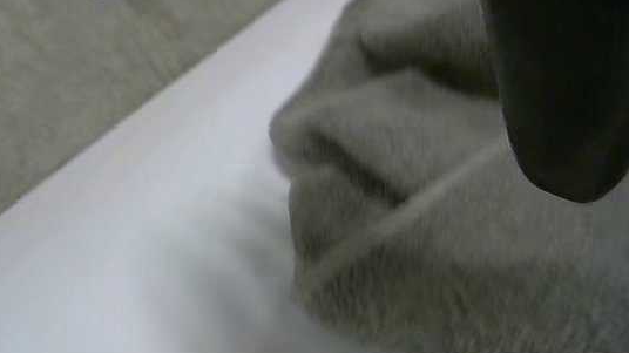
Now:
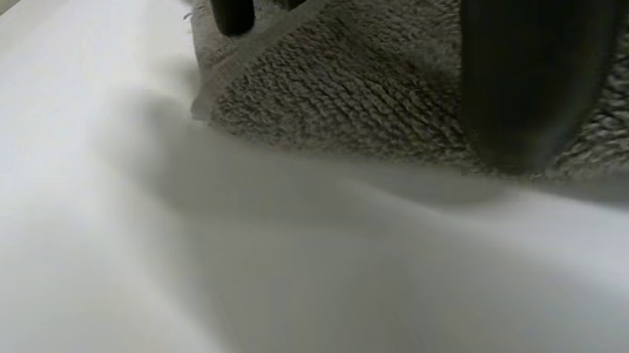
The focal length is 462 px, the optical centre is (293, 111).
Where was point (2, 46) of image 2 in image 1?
[101, 179]
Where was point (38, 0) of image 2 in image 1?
[132, 132]
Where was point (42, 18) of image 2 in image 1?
[138, 155]
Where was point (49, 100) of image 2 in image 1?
[151, 257]
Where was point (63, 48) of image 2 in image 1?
[161, 199]
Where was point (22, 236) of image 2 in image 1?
out of view
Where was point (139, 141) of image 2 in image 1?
[240, 328]
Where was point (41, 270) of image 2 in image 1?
out of view
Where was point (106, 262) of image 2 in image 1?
out of view
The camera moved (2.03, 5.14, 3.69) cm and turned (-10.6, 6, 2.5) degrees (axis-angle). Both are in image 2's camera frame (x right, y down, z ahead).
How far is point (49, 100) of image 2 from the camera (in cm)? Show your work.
Match in image 1: (151, 257)
Lens distortion: small
Without the rotation = (151, 257) rotated by (10.6, -6, -2.5) degrees = (108, 178)
Shift in y = 178 - 100 = 78 px
Pixels from centre = 178 - 111 = 67 px
Depth = (focal length × move down - pixels from centre × move ahead) / shift = (462 × 5.14 - 67 × 3.69) / 78 = (2374.68 - 247.23) / 78 = 2127.45 / 78 = 27.3 cm
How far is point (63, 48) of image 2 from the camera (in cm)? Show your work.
Match in image 1: (161, 199)
Lens distortion: small
Without the rotation = (161, 199) rotated by (10.6, -6, -2.5) degrees = (112, 121)
Shift in y = 121 - 48 = 73 px
Pixels from centre = 121 - 111 = 10 px
Depth = (focal length × move down - pixels from centre × move ahead) / shift = (462 × 5.14 - 10 × 3.69) / 73 = (2374.68 - 36.9) / 73 = 2337.78 / 73 = 32.0 cm
